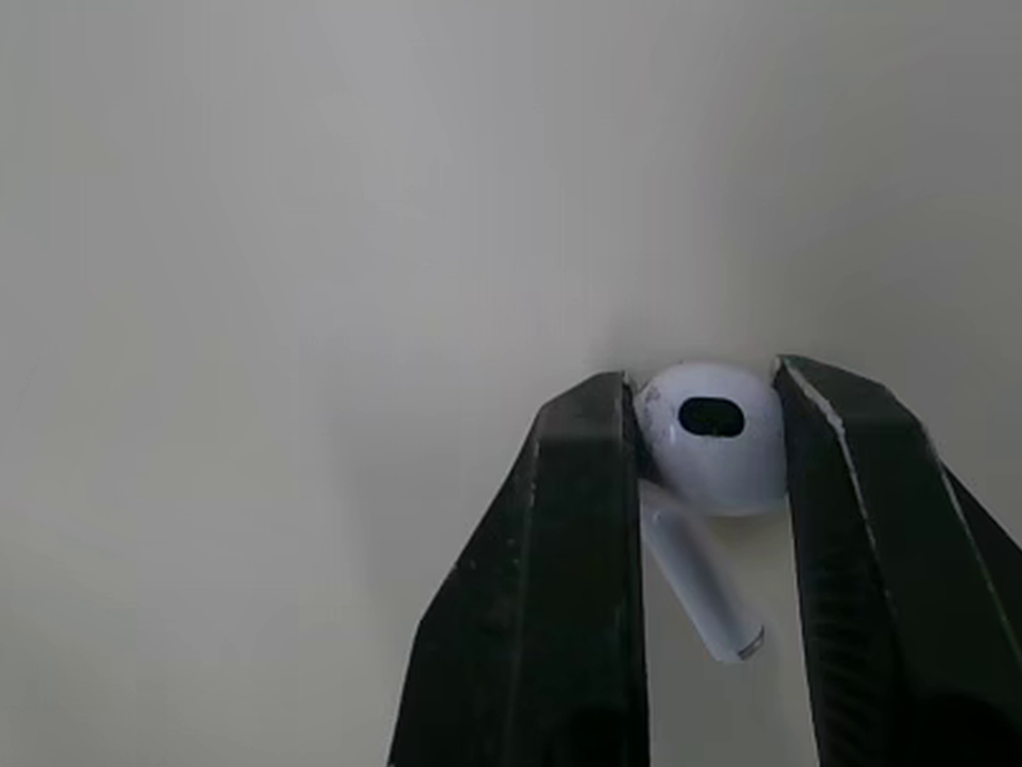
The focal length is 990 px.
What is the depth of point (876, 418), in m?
0.08
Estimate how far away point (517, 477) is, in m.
0.08
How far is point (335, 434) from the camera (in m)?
0.11
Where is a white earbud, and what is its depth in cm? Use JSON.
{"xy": [709, 416], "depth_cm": 10.1}
